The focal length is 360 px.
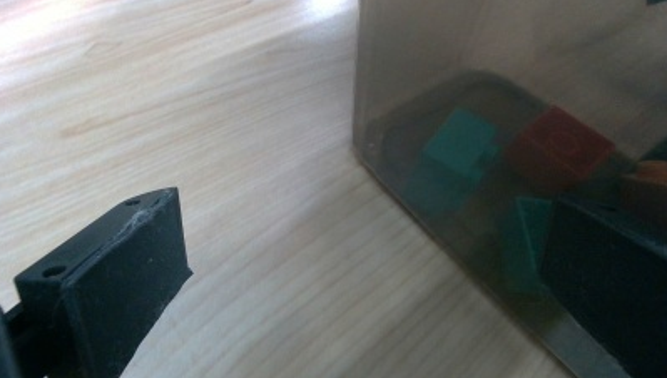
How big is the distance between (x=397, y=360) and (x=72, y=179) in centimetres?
15.7

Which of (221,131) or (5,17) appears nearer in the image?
(221,131)

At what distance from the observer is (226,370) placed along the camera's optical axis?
0.397ft

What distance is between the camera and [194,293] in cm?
13.6

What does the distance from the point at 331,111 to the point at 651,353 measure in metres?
0.162

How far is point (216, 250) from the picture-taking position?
14.6 centimetres

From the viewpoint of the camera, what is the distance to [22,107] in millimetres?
180

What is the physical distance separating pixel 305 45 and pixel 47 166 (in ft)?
0.506

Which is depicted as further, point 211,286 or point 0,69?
point 0,69

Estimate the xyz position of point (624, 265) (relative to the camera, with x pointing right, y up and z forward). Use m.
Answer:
(0.055, -0.014, 0.069)

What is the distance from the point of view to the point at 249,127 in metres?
0.186

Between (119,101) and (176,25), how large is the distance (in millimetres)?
73

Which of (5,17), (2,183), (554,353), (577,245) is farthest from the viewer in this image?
(5,17)

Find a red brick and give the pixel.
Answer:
[559,148]

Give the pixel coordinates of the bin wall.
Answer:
[442,66]

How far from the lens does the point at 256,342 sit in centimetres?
12.7

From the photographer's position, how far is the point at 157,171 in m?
0.166

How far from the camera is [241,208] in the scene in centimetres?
15.9

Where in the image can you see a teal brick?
[462, 143]

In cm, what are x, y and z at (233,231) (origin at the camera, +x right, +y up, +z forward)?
(-4.2, -1.8, 15.2)
